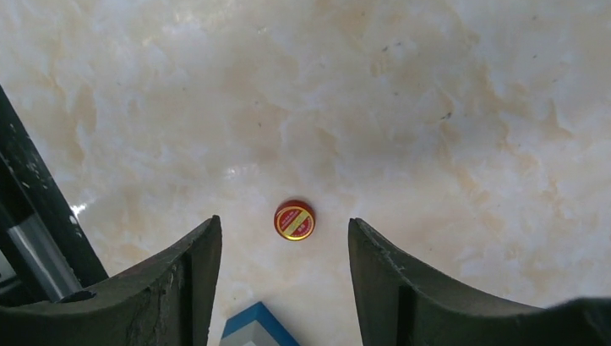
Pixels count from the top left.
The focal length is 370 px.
From where this photo was taken, how far away is point (203, 153)? In cm, please.
22.2 cm.
Distance from point (3, 176) to point (203, 153)? In cm, please.
14.0 cm.
Is point (451, 52) further away from the camera than point (3, 176)?
No.
